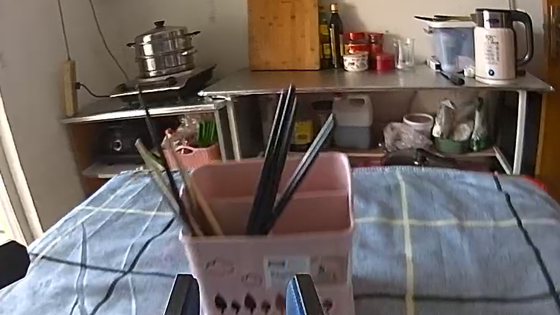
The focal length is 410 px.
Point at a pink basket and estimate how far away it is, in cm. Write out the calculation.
Position in the image: (244, 274)
Edges: (187, 254), (352, 239)
Apparent size = √((352 − 187)² + (254 − 239)²) = 166 px
Real size ≈ 13.9 cm
Distance from the camera = focal length × real size ÷ apparent size = 410 × 13.9 ÷ 166 = 34.3 cm
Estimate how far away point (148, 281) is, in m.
0.47
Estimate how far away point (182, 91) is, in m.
1.45
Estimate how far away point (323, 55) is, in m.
1.61
